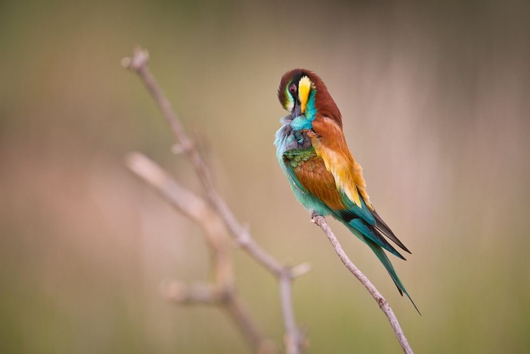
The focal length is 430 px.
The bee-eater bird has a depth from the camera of 13.0 in.
